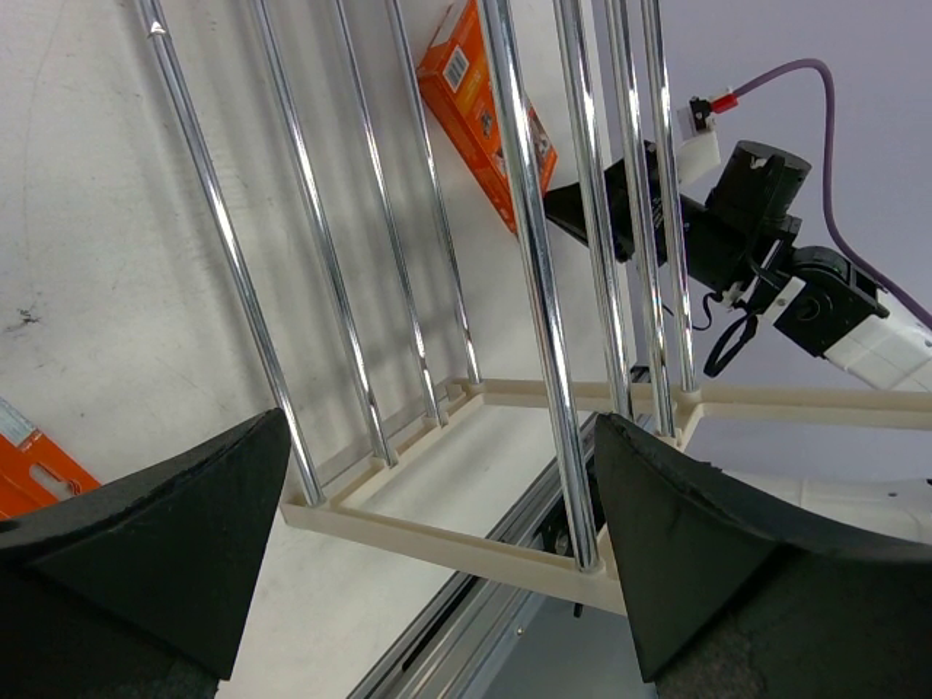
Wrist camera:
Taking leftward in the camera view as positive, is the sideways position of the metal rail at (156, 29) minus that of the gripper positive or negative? Positive
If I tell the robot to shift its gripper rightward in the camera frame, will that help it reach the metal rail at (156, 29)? No
